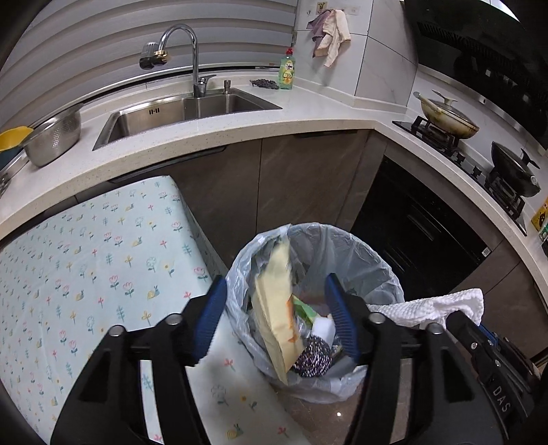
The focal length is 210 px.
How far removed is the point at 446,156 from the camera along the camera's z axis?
0.582 m

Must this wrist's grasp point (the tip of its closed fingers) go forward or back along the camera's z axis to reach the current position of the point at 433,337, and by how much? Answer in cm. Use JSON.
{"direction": "back", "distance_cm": 7.4}

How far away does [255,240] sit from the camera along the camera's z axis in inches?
11.08

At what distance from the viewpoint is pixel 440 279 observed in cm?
66.5

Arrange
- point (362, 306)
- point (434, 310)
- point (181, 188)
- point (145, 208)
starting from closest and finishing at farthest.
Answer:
1. point (362, 306)
2. point (434, 310)
3. point (145, 208)
4. point (181, 188)

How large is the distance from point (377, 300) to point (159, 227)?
376 mm

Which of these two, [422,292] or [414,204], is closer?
[414,204]

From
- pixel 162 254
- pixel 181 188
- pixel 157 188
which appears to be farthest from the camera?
pixel 181 188

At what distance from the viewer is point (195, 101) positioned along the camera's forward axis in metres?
0.733

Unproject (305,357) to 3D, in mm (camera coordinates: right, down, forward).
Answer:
(42, 186, 246)

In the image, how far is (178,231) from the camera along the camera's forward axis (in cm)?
30.5

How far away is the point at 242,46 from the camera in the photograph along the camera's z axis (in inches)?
30.27

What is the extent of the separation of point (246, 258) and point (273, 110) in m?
0.503

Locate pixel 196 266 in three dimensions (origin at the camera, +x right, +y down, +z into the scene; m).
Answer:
(-0.106, 0.060, 0.268)

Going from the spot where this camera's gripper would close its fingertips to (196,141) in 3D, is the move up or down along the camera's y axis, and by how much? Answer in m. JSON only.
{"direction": "up", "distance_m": 0.214}

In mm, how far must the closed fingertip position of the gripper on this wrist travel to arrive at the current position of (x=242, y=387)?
145

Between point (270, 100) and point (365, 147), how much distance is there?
1.461 ft

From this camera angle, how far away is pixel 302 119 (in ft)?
1.777

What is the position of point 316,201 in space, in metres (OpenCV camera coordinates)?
(0.179, -0.091, 0.891)

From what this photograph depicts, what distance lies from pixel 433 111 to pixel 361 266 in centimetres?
78.7

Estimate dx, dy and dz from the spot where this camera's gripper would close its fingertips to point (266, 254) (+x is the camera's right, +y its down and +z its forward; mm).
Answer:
(-11, 13, 183)

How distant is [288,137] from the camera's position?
1.877 feet

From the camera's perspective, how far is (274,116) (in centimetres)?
53.2

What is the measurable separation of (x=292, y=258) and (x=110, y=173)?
0.421 m

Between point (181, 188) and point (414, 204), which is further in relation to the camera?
point (414, 204)

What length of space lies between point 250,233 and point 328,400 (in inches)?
24.99

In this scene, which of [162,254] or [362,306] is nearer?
[362,306]
